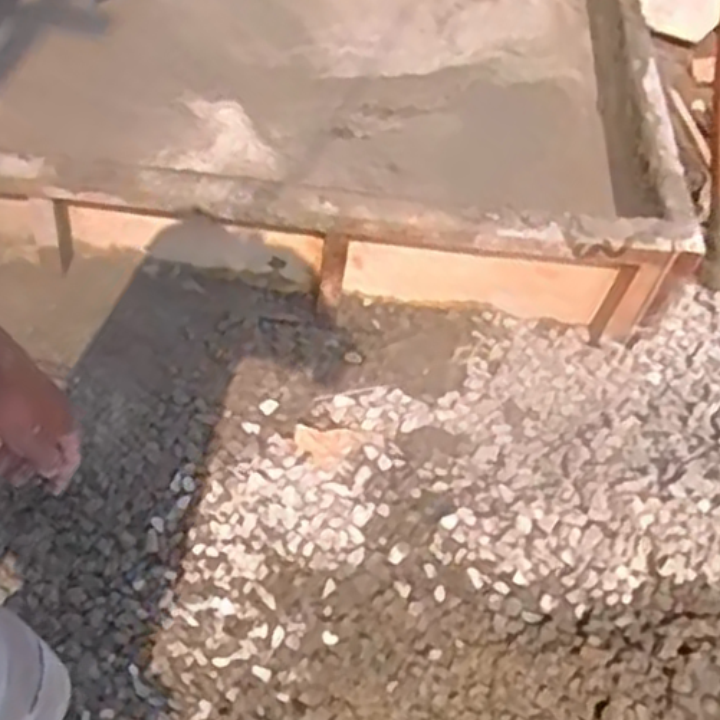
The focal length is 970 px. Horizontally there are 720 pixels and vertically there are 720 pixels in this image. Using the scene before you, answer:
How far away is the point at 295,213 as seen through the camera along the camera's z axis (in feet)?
4.775

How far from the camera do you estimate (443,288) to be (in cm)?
176.2

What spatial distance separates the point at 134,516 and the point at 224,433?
0.192 metres

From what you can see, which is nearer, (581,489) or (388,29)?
(581,489)

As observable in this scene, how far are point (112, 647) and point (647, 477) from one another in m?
0.809

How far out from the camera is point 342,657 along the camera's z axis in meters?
1.360

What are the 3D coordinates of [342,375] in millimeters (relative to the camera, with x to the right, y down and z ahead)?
(-29, 26, 1567)

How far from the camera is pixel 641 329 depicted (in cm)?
170.4

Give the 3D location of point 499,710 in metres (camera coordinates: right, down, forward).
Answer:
(0.182, 0.461, 1.273)

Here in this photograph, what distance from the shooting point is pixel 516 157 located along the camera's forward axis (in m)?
1.829

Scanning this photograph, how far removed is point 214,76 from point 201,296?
0.484 metres

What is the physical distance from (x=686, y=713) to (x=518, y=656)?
0.708 feet

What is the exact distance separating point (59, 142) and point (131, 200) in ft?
1.118

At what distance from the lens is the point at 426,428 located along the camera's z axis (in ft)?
4.908

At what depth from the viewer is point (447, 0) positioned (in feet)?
6.712

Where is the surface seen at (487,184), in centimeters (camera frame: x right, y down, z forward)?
(22.4, -31.0, 177.2)

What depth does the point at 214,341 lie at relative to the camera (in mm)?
1611

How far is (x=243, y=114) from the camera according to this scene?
1795 mm

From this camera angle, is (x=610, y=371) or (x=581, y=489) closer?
(x=581, y=489)

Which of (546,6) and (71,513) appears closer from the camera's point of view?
(71,513)

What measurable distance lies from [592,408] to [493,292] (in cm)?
29.3

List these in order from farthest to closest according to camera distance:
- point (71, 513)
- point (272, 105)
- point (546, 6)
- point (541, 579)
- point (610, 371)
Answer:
point (546, 6), point (272, 105), point (610, 371), point (71, 513), point (541, 579)

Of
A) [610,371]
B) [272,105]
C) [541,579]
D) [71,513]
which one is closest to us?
[541,579]
